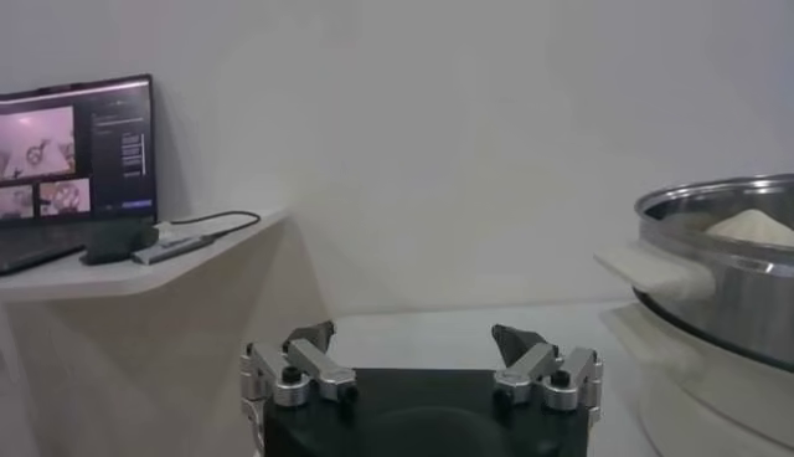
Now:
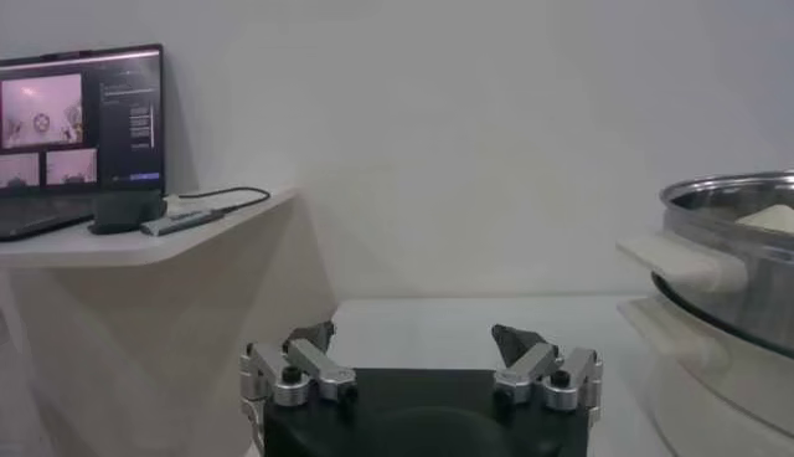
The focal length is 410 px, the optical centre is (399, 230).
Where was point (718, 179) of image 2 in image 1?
[691, 186]
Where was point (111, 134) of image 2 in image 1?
[103, 164]
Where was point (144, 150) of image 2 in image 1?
[136, 178]
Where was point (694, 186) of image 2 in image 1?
[668, 195]
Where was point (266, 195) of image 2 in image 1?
[256, 218]
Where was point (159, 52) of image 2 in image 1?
[148, 82]
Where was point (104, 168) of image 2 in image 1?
[97, 197]
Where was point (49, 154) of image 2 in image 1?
[42, 186]
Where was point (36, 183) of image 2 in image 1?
[30, 214]
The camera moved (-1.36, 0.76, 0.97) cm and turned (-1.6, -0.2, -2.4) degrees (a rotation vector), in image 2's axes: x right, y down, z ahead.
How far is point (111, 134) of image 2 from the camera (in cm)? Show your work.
Same point in image 1: (103, 164)
Lens distortion: small
With the camera's turn undone = (103, 164) rotated by (1.6, 0.2, 2.4) degrees = (107, 140)
Shift in y = 140 - 134 = 6 px, too small to triangulate
Depth ≈ 70.4 cm
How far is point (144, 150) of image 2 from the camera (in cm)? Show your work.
Same point in image 1: (136, 178)
Lens distortion: small
With the camera's turn undone = (136, 178) rotated by (1.6, 0.2, 2.4) degrees = (140, 155)
Shift in y = 155 - 150 = 5 px, too small to triangulate
Depth ≈ 69.7 cm
